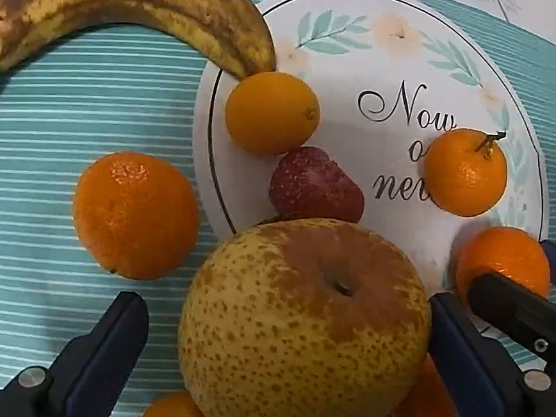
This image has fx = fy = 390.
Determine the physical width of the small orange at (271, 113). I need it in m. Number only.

0.04

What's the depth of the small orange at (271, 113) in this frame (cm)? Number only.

14

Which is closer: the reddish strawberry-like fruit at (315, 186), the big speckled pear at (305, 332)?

big speckled pear

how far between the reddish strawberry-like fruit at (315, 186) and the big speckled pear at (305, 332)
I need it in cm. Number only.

6

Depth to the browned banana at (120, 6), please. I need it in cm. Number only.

14

